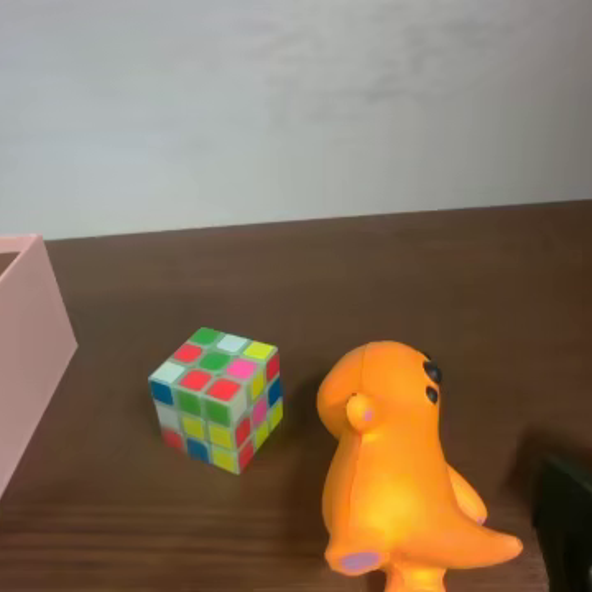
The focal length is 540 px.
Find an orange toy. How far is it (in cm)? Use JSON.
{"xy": [405, 512], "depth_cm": 22.0}
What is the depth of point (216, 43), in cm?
53.4
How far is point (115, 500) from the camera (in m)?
0.305
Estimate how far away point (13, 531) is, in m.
0.294
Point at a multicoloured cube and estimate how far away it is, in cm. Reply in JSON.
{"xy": [214, 383], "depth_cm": 29.8}
